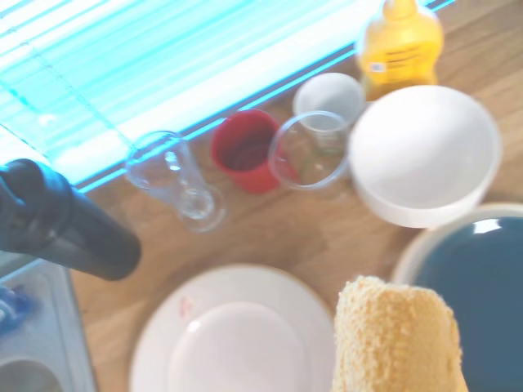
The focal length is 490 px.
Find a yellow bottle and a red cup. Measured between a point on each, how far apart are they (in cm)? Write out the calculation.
Yellow bottle: pixel (400, 40), depth ~ 54.9 cm
Red cup: pixel (244, 151), depth ~ 65.4 cm
Difference across the image ~ 21.2 cm
Depth difference = 65.4 - 54.9 = 10.5 cm
Distance = sqrt(difference across the image**2 + depth difference**2) = sqrt(21.2**2 + 10.5**2) = 23.7 cm
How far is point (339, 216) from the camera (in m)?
0.62
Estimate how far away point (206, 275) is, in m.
0.61
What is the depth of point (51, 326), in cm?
65.1
